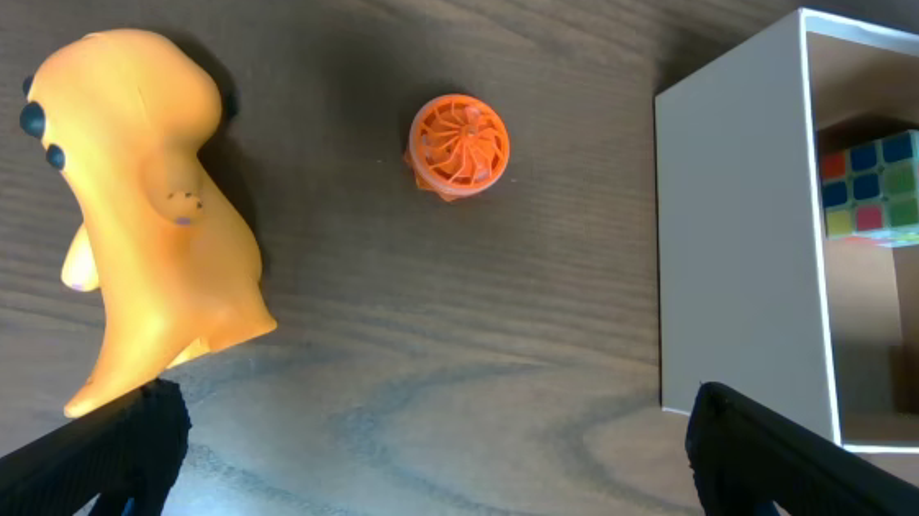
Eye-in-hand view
Prompt: Would the colourful puzzle cube at (887, 177) take up less of the picture if it were relocated to the orange toy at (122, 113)'s position?
Response: No

Prompt: Seen from the camera, does reaching the orange toy from its left put the hand between the colourful puzzle cube at (887, 177) and the orange toy?
Response: No

Prompt: Along the image's horizontal, which way should someone push the colourful puzzle cube at (887, 177) to move it toward the orange toy, right or left?
Response: Left

Prompt: If a background remover erased everything farther away than the nearer of the colourful puzzle cube at (887, 177) and the orange toy, would the colourful puzzle cube at (887, 177) be erased?
Response: Yes

